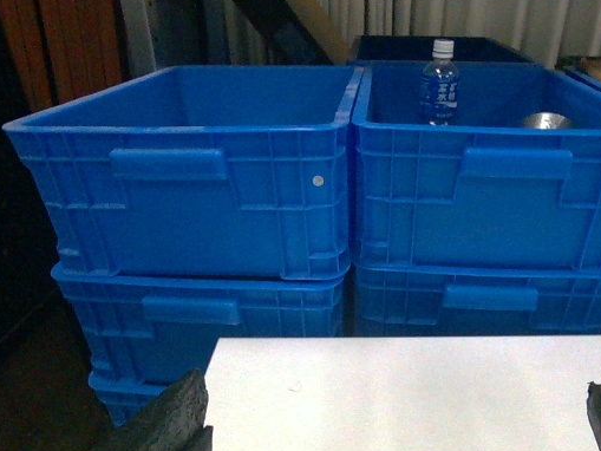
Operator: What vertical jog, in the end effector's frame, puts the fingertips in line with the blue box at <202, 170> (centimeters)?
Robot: Down: 7.1 centimeters
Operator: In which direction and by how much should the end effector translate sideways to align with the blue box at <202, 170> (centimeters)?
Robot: Left: 14.8 centimeters
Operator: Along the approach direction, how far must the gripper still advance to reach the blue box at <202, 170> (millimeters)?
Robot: About 335 millimeters
